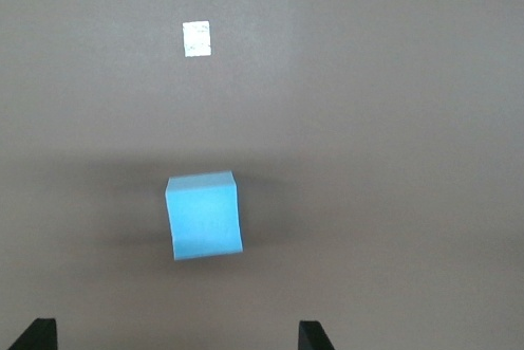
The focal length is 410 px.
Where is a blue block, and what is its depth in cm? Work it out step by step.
Location: (200, 200)
Endpoints: (169, 219), (238, 211)
Size in pixels = √((238 − 169)² + (219 − 211)²) = 69 px
Actual size ≈ 5.9 cm
Depth = focal length × actual size / size in pixels = 410 × 5.9 / 69 = 35.1 cm
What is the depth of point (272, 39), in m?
0.377
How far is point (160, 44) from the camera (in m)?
0.375
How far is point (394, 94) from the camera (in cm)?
39.2
